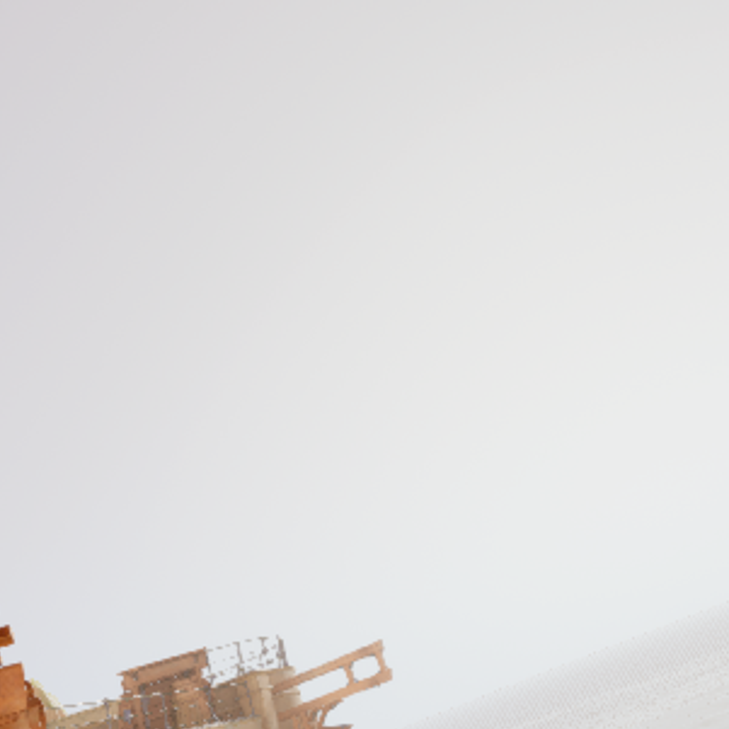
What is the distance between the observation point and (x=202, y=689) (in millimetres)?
20109

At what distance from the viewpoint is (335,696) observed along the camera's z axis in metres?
22.8

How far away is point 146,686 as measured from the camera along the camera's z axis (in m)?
21.8

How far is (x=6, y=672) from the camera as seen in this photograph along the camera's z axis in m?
4.06
